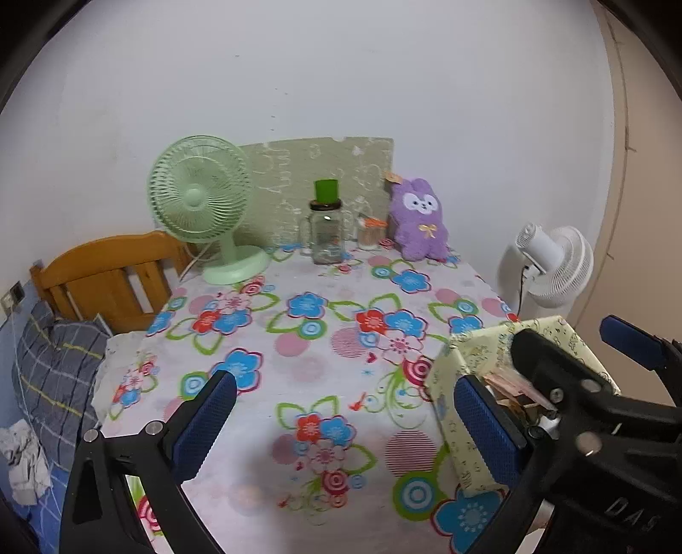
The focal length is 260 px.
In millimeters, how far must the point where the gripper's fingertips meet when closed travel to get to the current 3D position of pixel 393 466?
182

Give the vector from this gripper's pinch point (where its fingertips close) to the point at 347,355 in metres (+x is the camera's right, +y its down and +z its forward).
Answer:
(0.005, 0.047, 0.239)

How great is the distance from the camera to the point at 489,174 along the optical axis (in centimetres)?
64.5

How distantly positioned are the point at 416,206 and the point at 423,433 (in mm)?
504

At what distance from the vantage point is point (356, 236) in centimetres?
71.2

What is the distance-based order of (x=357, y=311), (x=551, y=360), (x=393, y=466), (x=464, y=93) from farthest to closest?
(x=464, y=93)
(x=357, y=311)
(x=393, y=466)
(x=551, y=360)

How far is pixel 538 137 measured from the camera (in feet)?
1.854

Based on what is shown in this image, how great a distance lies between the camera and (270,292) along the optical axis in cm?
50.6

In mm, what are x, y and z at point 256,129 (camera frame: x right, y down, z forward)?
(-213, -413, 522)

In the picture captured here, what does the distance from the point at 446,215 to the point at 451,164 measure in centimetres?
15.5

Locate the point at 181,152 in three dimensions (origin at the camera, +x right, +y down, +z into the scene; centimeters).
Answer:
(-28.2, -25.3, 34.0)

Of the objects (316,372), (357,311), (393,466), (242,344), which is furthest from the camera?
(357,311)

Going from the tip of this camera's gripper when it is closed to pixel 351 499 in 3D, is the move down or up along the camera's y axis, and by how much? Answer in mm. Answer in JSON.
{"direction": "down", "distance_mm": 163}

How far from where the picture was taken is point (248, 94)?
1.514 feet

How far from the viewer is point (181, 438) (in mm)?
64

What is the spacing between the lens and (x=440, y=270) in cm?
56.7

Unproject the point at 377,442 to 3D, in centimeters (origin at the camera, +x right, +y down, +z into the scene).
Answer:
(3.7, 15.9, 25.7)

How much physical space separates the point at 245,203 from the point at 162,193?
6.66 inches

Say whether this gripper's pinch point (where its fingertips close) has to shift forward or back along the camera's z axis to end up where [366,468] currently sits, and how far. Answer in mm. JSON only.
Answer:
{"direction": "forward", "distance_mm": 101}

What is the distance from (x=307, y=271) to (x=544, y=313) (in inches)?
47.21

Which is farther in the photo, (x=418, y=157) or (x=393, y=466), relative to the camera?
(x=418, y=157)

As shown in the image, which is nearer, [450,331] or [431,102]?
[450,331]

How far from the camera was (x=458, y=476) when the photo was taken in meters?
0.205

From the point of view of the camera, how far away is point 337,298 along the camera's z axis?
486 millimetres

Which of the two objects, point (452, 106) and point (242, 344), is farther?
point (452, 106)

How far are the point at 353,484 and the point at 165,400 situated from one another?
27.5cm

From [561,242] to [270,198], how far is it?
2.931 ft
